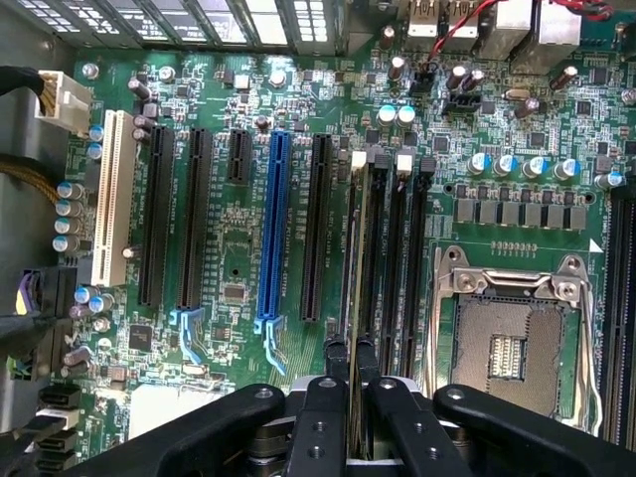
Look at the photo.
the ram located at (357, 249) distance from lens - 191 millimetres
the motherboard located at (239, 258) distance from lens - 198 millimetres
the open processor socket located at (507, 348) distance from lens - 185 millimetres
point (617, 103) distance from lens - 186 millimetres
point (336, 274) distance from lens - 193 millimetres
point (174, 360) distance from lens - 199 millimetres
